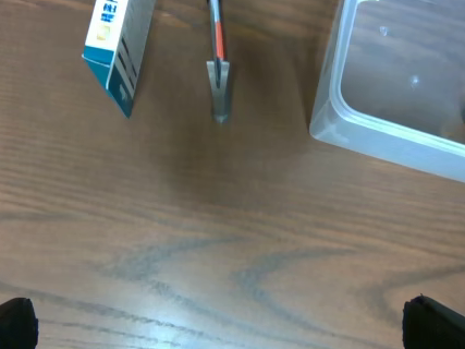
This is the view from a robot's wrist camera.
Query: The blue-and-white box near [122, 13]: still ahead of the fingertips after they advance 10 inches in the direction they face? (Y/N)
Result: N
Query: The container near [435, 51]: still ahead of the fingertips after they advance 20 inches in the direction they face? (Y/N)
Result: N
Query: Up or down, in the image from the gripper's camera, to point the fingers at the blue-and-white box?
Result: up
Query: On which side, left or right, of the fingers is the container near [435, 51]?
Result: right
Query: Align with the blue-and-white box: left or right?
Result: left
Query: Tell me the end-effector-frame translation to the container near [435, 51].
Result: 7.6 inches right / 1.7 inches up / 11.2 inches forward
